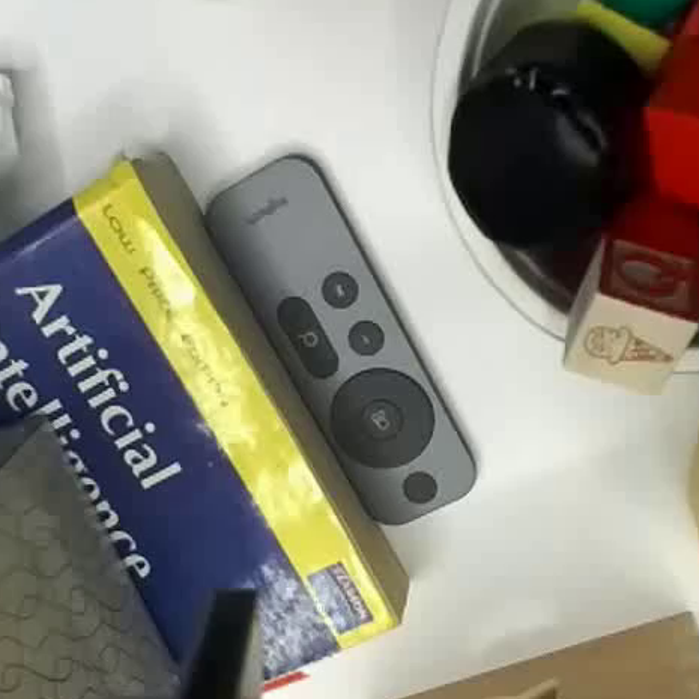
[INFO] the grey remote seen at (280, 230) grasp width: 4.5 cm
[INFO] longest side of the grey remote seen at (280, 230): 13.8 cm
